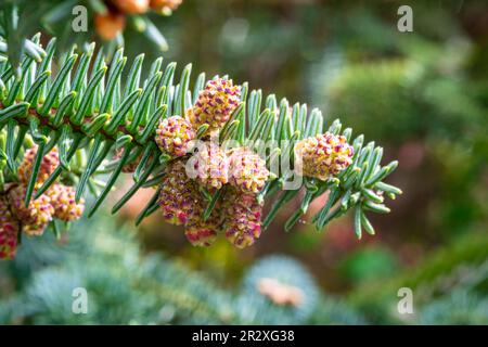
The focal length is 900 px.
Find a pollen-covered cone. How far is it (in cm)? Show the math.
Position in the image: (178, 194)
Opposite edges: (177, 162), (178, 225)
Size in the image = √((178 − 177)² + (225 − 162)²) = 63 px
Physical size ≈ 1.4 cm
Distance from the camera = focal length × physical size ÷ size in the image = 900 × 1.4 ÷ 63 = 20.0 cm
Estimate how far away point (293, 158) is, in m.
0.209
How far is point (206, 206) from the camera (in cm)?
20.5
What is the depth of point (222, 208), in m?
0.208
